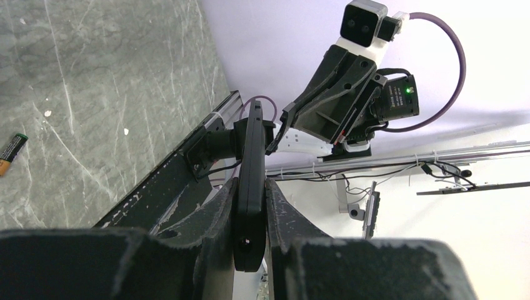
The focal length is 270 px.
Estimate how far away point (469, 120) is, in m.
0.780
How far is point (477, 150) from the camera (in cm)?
77.3
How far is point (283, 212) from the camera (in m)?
0.094
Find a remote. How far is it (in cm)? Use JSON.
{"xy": [253, 143], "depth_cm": 15.5}
